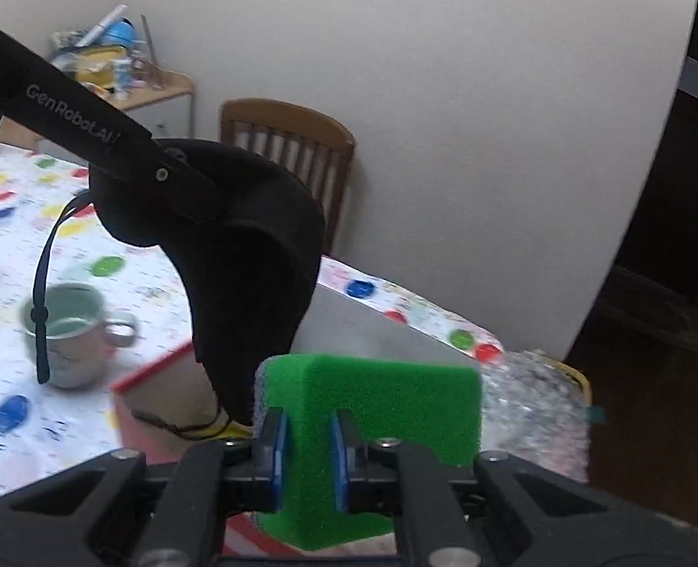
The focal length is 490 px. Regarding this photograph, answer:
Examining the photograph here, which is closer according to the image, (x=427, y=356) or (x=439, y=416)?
(x=439, y=416)

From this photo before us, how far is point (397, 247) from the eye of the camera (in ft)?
4.61

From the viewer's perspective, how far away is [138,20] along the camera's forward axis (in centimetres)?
132.2

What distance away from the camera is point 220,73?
133.3 cm

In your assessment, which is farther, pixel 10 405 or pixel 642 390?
pixel 642 390

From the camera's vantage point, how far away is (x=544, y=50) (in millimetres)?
1017

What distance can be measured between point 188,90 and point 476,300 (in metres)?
1.05

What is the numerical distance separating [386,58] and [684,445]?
176.2cm

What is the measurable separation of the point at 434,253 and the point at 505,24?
65.3 cm

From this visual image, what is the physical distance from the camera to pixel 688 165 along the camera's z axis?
2.25 m

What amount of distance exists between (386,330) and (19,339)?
385mm

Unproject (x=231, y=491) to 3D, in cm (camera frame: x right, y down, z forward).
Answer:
(-2.2, 4.0, 8.7)

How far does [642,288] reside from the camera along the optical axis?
2.53 m

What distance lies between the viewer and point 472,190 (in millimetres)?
1249

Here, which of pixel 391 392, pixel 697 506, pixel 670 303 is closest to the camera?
pixel 391 392

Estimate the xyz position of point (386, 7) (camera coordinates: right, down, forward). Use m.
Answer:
(0.105, -0.693, 1.099)

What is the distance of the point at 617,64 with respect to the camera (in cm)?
96.3

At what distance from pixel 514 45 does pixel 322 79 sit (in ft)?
1.68

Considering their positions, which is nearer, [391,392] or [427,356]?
[391,392]

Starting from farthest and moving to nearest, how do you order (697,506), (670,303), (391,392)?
(670,303) > (697,506) > (391,392)

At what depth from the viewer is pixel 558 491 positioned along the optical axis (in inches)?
3.01

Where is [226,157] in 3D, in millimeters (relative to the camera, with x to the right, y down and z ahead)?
(-49, -52, 193)

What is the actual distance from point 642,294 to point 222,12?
2.54 meters
